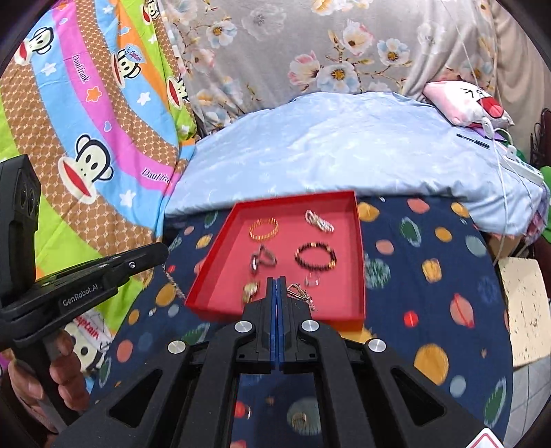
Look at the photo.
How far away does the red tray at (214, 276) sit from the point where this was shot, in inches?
The red tray at (214, 276) sits about 13.7 in away.
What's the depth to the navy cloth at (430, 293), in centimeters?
Maybe 23.1 cm.
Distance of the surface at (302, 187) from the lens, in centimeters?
43.3 cm or so.
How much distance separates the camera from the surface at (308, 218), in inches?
That's 16.0 in.
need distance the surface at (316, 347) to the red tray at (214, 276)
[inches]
Roughly 12.0 in in a straight line.
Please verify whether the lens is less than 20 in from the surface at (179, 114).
No
